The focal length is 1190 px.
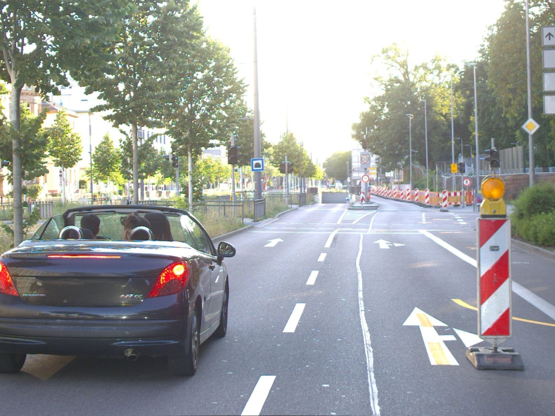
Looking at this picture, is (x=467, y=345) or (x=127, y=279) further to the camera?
(x=467, y=345)

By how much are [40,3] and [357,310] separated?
22.5ft

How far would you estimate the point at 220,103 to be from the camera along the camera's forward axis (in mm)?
37233

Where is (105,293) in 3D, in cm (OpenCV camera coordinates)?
(-127, 63, 880)

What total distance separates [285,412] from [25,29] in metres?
11.8

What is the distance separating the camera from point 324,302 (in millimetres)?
15658

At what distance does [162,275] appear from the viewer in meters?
8.84

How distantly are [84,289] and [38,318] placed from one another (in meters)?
0.40

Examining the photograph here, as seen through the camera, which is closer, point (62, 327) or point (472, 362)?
point (62, 327)

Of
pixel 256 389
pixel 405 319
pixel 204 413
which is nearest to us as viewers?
pixel 204 413

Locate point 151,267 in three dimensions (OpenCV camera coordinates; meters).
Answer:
(-0.95, 0.45, 8.87)

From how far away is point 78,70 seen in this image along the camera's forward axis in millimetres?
17837

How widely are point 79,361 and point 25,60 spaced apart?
10571 millimetres

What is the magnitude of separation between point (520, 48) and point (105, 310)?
3367 cm

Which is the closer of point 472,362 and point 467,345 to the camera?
point 472,362

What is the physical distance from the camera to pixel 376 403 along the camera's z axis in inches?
337

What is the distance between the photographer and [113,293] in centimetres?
869

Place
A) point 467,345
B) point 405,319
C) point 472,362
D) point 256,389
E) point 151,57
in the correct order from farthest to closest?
point 151,57 > point 405,319 > point 467,345 > point 472,362 > point 256,389

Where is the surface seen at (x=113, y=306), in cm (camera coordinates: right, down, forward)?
(-121, 72, 879)

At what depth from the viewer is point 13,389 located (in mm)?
8930

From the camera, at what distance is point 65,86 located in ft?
62.2

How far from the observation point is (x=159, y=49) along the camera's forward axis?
28.0 meters

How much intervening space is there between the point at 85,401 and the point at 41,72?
10.3 metres
